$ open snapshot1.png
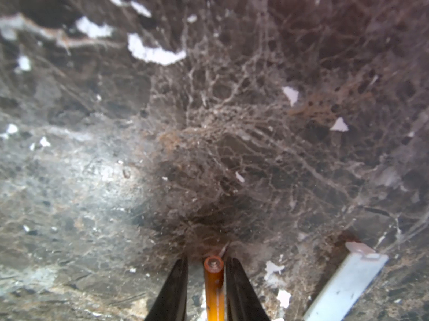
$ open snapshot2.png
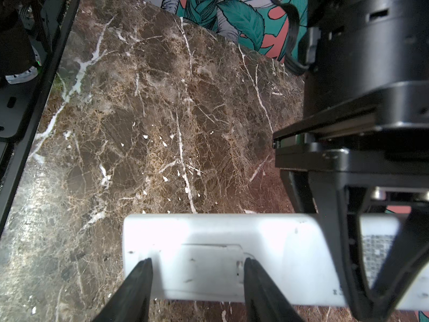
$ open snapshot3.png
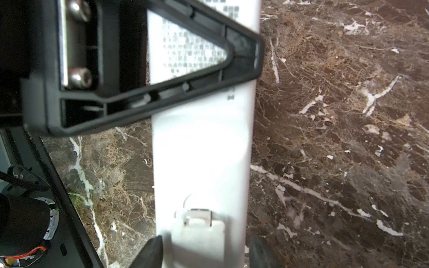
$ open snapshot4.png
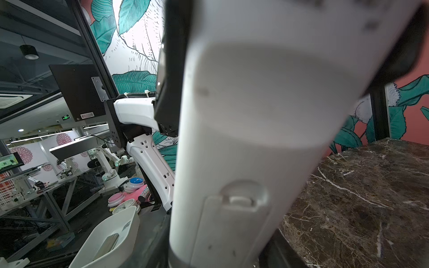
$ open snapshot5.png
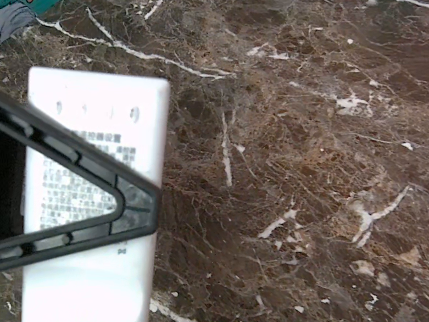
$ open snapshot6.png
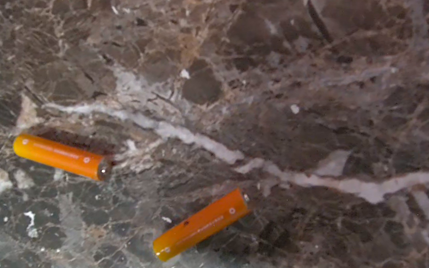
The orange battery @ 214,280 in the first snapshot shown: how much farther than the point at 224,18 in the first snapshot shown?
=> I'd say 0.021 m.
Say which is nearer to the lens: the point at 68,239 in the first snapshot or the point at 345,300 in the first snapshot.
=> The point at 68,239 in the first snapshot is in front.
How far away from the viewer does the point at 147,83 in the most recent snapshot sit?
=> It's about 0.136 m away.
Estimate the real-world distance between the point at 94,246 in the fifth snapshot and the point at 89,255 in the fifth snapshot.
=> roughly 0.009 m
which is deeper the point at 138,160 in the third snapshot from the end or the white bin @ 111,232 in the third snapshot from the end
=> The white bin @ 111,232 in the third snapshot from the end is further.
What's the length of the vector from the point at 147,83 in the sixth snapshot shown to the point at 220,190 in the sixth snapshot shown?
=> Around 0.053 m.
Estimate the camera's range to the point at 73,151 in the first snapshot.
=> Close to 0.074 m.
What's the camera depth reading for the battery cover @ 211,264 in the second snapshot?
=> Roughly 0.102 m.
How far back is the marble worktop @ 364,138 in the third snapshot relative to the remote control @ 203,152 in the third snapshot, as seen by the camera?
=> I'd say 0.148 m.
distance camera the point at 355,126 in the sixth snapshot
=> It's about 0.113 m away.
